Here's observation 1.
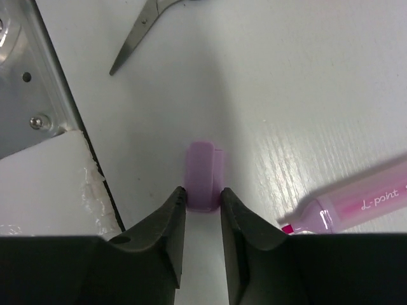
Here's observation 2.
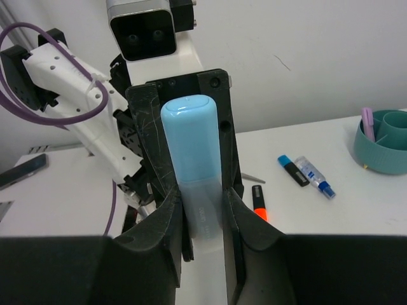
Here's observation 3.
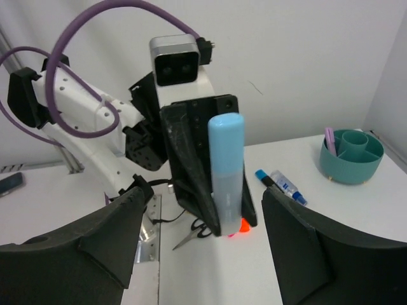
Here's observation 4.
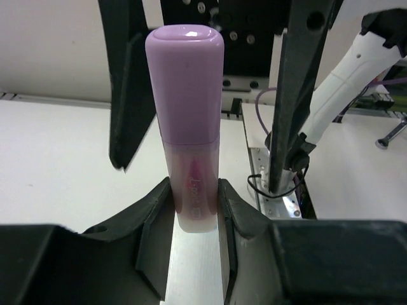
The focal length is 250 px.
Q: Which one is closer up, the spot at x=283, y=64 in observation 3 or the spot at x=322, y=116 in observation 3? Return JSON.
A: {"answer": "spot at x=283, y=64 in observation 3"}
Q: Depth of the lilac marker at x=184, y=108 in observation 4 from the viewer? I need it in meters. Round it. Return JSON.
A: {"answer_m": 0.08}
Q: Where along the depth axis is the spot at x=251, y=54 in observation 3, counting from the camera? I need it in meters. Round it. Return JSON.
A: {"answer_m": 0.76}
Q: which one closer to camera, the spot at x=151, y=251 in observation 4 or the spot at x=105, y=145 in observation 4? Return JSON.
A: {"answer": "spot at x=151, y=251 in observation 4"}
